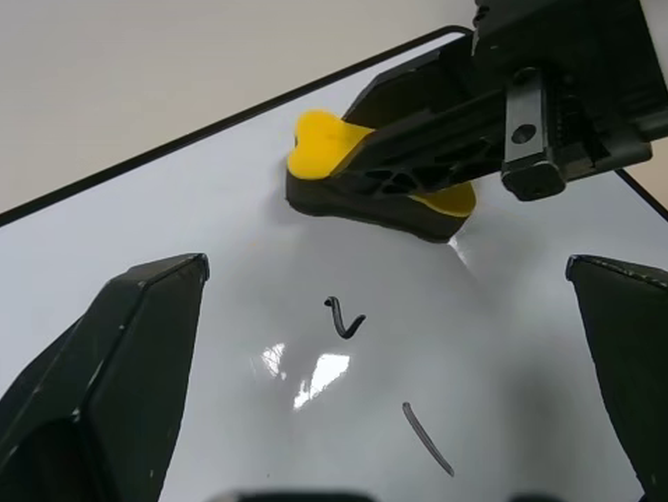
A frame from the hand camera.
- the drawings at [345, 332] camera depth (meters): 0.185
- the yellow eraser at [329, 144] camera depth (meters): 0.195
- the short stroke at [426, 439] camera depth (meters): 0.167
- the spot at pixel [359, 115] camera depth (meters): 0.198
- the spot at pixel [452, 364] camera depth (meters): 0.181
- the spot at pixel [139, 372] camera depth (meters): 0.073
